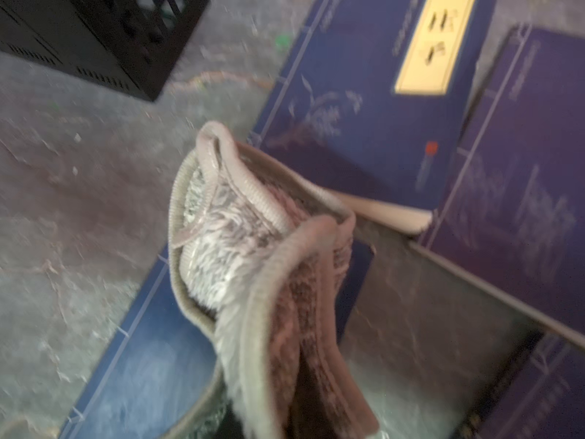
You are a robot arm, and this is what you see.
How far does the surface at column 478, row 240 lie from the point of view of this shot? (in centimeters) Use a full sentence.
The z-distance from the camera to the surface at column 478, row 240 is 16.3 centimetres.
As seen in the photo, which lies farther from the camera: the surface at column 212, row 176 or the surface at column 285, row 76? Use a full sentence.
Of the two, the surface at column 212, row 176 and the surface at column 285, row 76, the farther is the surface at column 285, row 76.
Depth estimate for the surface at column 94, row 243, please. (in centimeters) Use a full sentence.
The camera is separated from the surface at column 94, row 243 by 18.3 centimetres.
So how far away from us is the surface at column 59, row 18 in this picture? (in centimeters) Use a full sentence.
The range from the camera to the surface at column 59, row 18 is 16.0 centimetres.
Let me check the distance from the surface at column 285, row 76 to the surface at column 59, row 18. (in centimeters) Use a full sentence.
In the real scene, the surface at column 285, row 76 and the surface at column 59, row 18 are separated by 16.4 centimetres, point to point.
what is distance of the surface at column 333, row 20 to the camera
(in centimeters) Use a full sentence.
The surface at column 333, row 20 has a depth from the camera of 20.7 centimetres.
